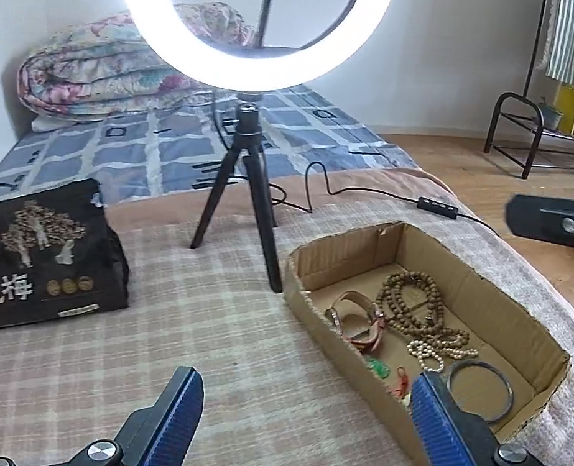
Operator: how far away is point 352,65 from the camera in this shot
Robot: approx. 171.7cm
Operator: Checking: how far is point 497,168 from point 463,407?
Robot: approx. 177.3cm
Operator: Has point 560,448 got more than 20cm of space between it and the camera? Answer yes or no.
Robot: yes
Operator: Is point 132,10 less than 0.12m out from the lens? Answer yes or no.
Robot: no
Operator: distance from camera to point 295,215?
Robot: approx. 56.4cm
